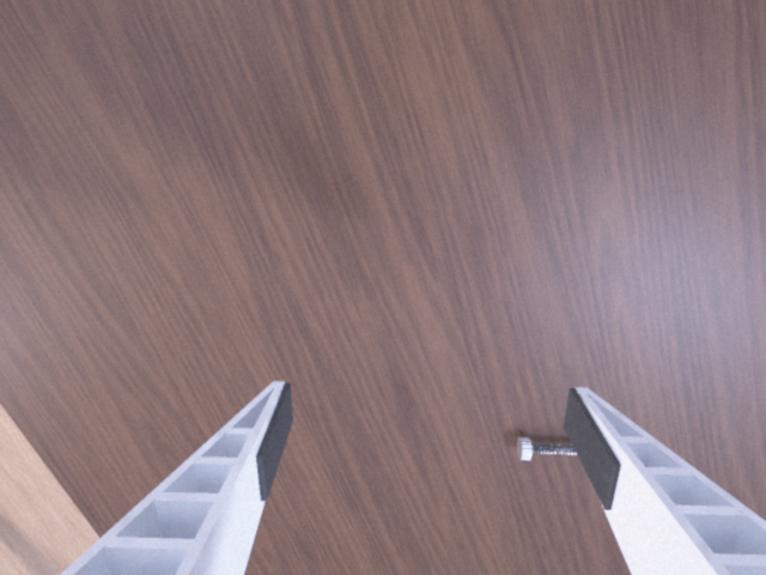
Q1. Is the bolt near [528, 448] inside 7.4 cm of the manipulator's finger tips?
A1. No

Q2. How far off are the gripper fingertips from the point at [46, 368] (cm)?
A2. 22.5 cm

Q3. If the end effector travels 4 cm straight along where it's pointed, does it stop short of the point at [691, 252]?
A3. Yes

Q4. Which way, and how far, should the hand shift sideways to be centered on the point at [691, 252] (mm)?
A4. Right 127 mm

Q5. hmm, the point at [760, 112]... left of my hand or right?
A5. Right

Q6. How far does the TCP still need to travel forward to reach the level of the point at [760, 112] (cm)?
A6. 9.7 cm

